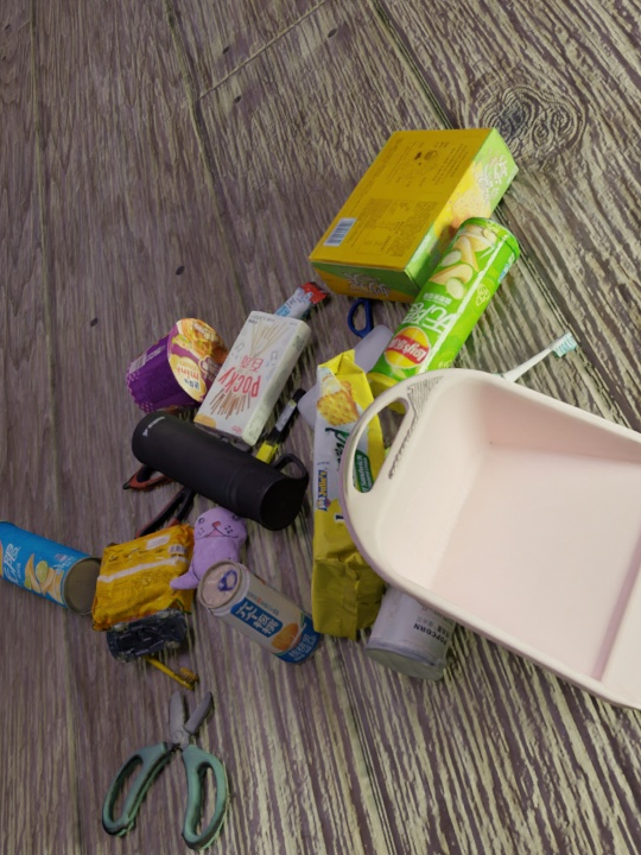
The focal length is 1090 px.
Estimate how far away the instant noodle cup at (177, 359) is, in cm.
134.5
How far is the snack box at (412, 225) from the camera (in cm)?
124.7
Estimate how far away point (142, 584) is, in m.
1.196
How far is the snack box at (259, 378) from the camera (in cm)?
128.0
